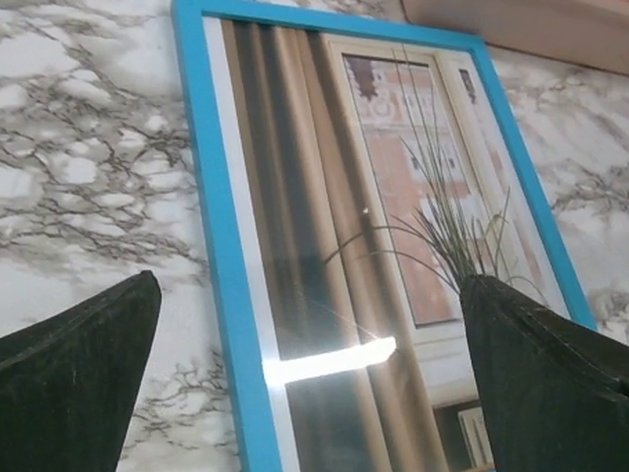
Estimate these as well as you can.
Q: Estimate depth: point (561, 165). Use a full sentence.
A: The camera sees point (561, 165) at a depth of 586mm.
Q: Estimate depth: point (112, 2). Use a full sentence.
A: The camera sees point (112, 2) at a depth of 442mm.
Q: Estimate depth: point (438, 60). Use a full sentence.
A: The camera sees point (438, 60) at a depth of 554mm.
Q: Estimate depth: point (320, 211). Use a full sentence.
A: The camera sees point (320, 211) at a depth of 426mm.
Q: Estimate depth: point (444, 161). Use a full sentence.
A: The camera sees point (444, 161) at a depth of 502mm.
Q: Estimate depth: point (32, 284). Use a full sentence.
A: The camera sees point (32, 284) at a depth of 337mm.
